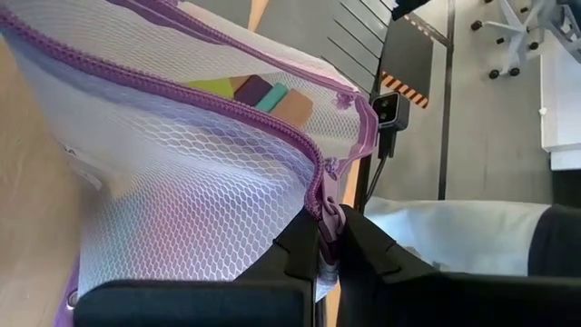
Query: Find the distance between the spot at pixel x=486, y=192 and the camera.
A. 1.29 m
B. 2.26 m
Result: B.
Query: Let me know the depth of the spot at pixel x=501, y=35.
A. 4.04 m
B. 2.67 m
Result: B.
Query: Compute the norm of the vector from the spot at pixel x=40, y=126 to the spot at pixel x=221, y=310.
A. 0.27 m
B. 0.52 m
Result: A.
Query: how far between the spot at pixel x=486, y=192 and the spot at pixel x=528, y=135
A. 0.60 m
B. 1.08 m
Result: B.
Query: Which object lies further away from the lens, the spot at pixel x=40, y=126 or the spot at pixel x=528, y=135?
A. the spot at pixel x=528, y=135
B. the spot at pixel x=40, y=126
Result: A.
